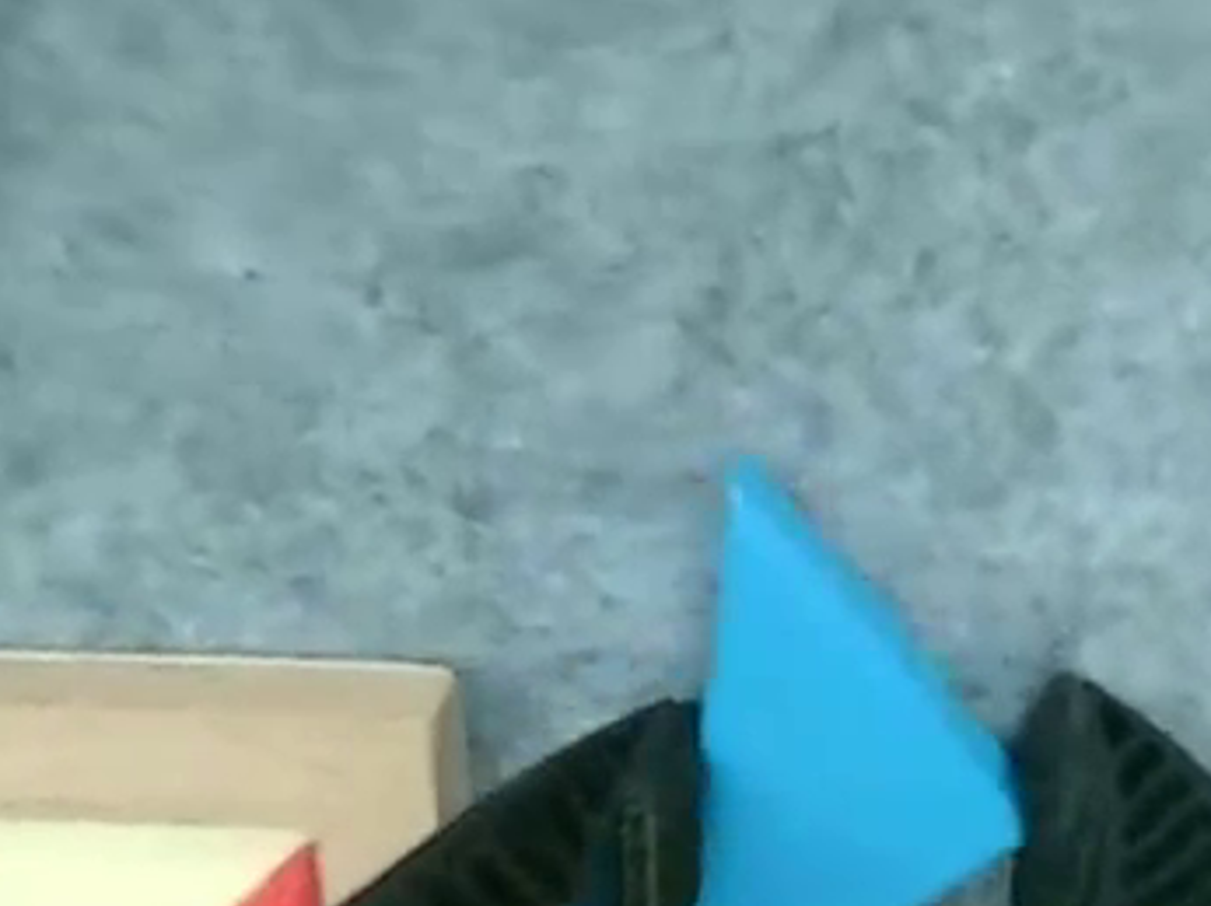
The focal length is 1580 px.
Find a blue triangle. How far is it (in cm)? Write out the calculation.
Pixel: (831, 750)
Endpoints: (702, 750), (1011, 786)
Apparent span = √((1011 - 702)² + (786 - 750)²) = 311 px
True span ≈ 2.2 cm
Depth = focal length · true span / apparent span = 1580 · 2.2 / 311 = 11.2 cm
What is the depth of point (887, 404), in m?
0.10
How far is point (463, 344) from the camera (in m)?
0.10
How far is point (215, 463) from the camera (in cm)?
10.9
